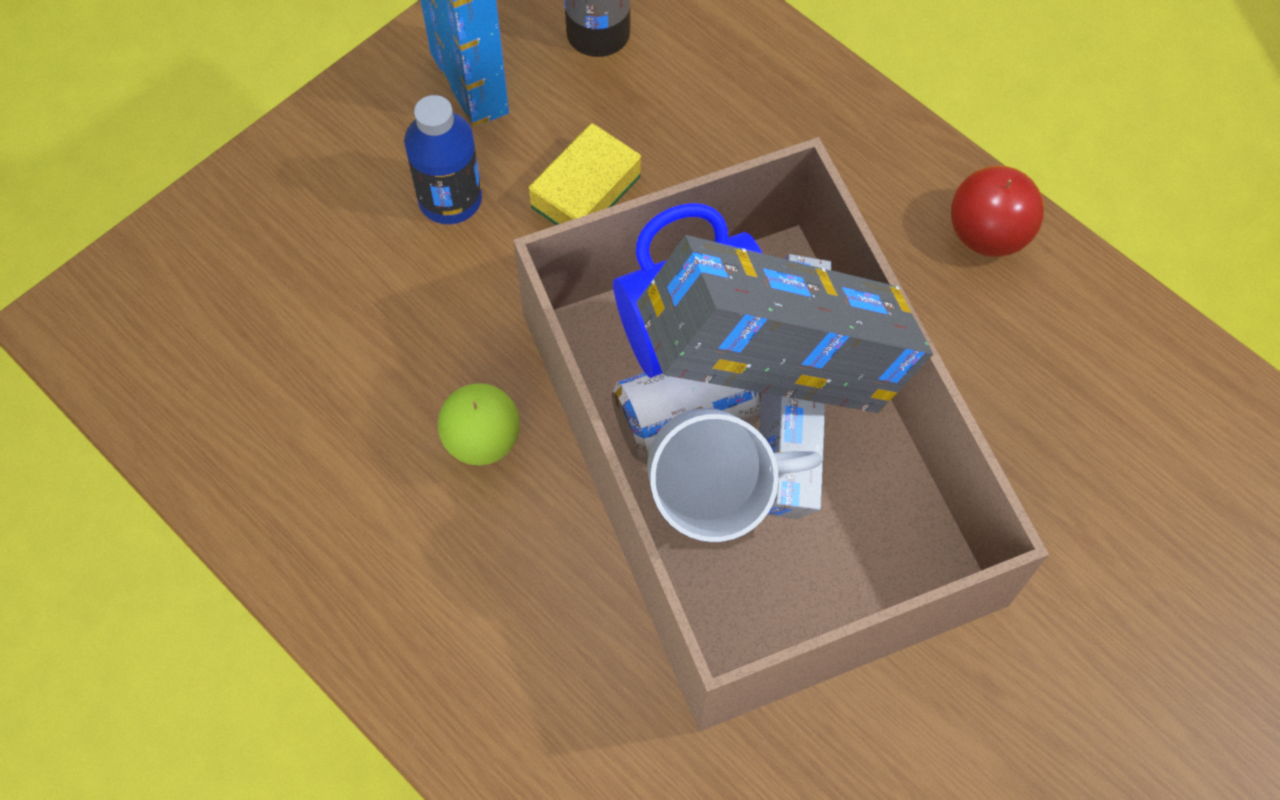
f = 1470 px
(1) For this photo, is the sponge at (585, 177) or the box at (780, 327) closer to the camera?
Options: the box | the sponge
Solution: the box
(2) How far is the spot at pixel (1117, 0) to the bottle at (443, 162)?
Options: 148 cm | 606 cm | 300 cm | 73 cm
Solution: 148 cm
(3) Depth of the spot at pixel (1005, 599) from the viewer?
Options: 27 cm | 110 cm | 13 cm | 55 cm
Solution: 110 cm
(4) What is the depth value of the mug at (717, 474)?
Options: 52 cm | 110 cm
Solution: 110 cm
